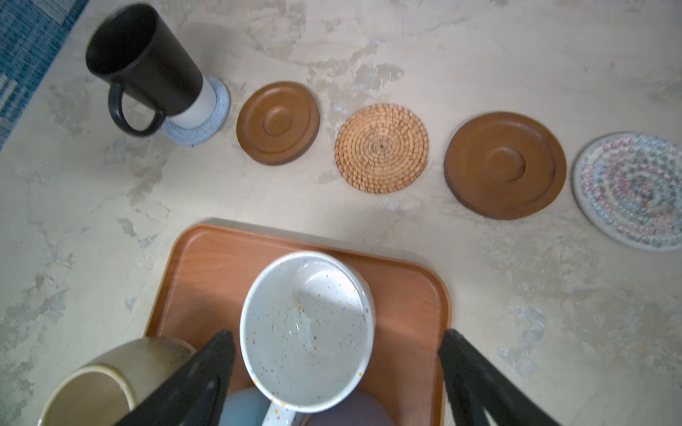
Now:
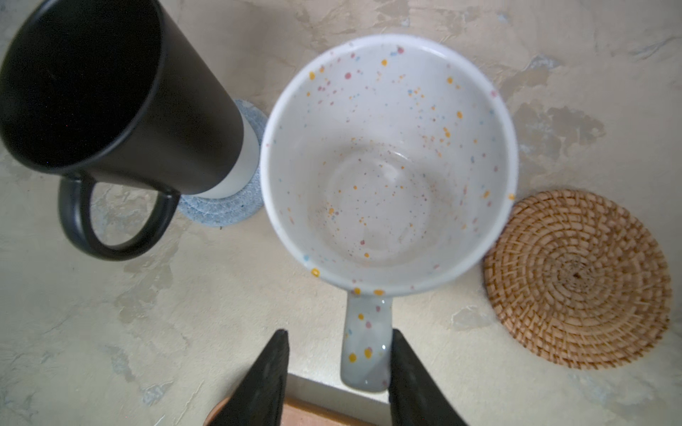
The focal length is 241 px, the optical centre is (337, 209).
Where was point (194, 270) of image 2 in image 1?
[176, 171]
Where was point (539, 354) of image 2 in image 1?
[359, 188]
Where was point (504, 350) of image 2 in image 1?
[344, 190]
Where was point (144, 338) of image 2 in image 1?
[143, 211]
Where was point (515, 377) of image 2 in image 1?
[348, 204]
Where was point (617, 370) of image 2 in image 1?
[401, 192]
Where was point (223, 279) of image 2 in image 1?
[192, 173]
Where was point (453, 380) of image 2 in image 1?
[315, 210]
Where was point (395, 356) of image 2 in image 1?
on the gripper
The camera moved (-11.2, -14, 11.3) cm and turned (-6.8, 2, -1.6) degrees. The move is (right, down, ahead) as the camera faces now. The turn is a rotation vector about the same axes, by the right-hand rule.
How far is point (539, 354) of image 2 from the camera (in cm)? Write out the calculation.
Same point in image 1: (359, 188)
Lens distortion: small, but non-square pixels can throw off triangulation
Estimated depth ≈ 15.3 cm
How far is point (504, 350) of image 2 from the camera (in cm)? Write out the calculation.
Same point in image 1: (344, 190)
Lens distortion: small, but non-square pixels can throw off triangulation
Estimated depth ≈ 16.0 cm
